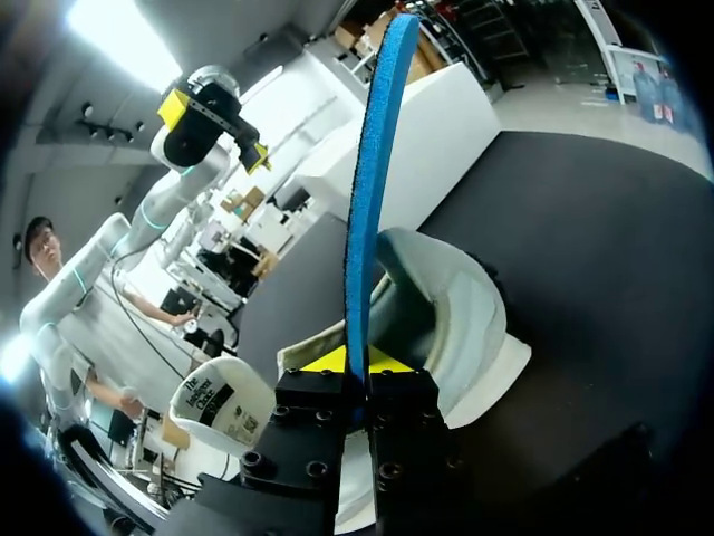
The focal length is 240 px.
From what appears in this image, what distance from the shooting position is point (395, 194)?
0.283 metres

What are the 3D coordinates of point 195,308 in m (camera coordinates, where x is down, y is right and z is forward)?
(0.387, -1.395, 1.651)

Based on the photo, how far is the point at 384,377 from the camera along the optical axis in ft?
0.274

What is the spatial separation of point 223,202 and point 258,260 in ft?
4.098

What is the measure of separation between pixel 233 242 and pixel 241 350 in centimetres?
406.9

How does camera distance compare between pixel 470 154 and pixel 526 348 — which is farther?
pixel 470 154

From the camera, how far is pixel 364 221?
0.239 ft

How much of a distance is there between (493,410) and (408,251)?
131 millimetres

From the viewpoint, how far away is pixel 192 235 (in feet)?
4.707

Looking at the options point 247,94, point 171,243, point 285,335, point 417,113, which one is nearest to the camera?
point 417,113

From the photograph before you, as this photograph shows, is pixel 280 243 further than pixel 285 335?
Yes

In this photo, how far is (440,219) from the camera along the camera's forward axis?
0.971ft

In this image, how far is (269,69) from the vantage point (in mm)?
3141

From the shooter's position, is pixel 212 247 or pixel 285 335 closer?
pixel 285 335

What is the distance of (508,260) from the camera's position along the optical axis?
191 mm

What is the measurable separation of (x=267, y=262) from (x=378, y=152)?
3.003 m

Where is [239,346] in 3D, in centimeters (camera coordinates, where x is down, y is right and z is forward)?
(20.4, -29.2, 50.1)

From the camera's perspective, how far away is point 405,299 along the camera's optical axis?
126mm

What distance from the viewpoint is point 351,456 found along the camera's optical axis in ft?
0.534

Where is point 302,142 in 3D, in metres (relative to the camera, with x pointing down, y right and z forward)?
(-2.006, -0.927, 3.485)

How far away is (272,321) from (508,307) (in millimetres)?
422

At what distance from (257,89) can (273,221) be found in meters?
2.690

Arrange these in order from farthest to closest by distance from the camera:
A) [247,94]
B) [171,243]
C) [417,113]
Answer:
1. [247,94]
2. [171,243]
3. [417,113]
